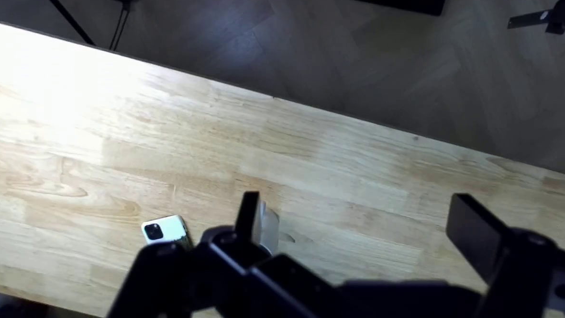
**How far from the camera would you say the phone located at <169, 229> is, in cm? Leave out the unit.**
62.0

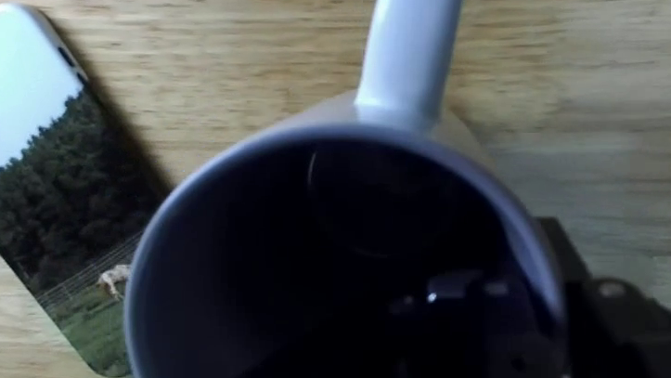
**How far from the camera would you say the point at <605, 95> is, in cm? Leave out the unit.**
24.4

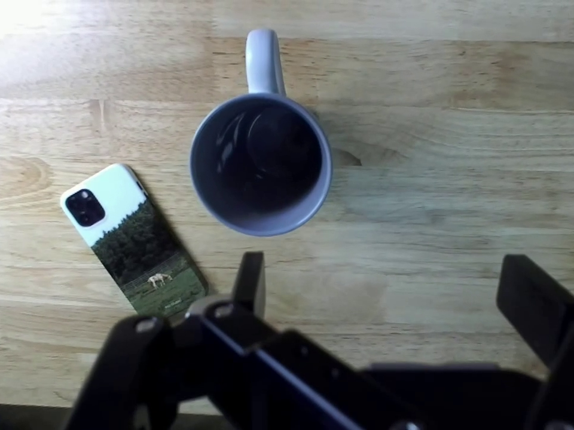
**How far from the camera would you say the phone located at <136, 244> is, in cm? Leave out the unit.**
40.8

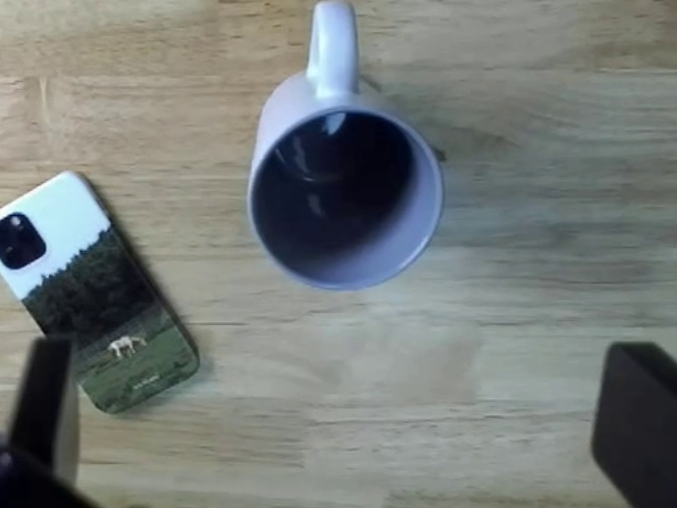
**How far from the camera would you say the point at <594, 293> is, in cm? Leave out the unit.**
60.2

